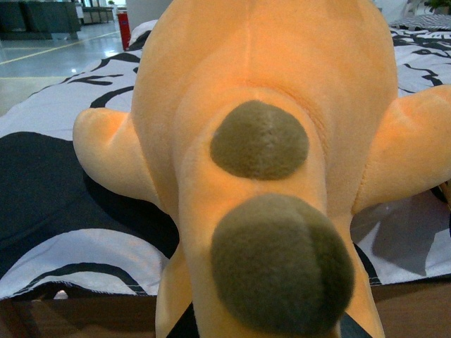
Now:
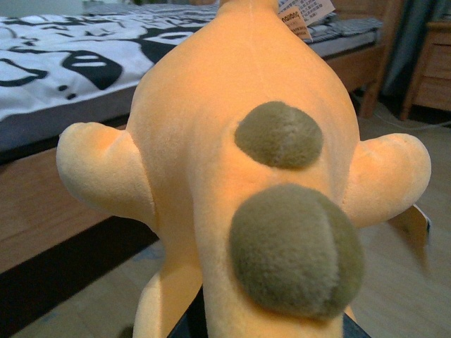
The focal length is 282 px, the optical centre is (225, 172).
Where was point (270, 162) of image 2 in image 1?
moved
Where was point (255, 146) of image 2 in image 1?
moved
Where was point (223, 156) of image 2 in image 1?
moved
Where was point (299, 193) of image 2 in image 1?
moved
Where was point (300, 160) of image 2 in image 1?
moved
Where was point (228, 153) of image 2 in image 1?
moved
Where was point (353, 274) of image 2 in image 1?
on the gripper
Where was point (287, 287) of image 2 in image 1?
on the gripper
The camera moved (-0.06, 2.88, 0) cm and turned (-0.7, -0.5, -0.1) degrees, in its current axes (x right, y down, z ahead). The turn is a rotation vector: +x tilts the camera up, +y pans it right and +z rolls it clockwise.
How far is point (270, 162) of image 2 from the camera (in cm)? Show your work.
Same point in image 1: it moved, so can't triangulate
Depth by eye ≈ 6.2 cm
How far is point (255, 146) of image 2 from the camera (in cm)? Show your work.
Same point in image 1: it moved, so can't triangulate
Depth by eye ≈ 6.3 cm
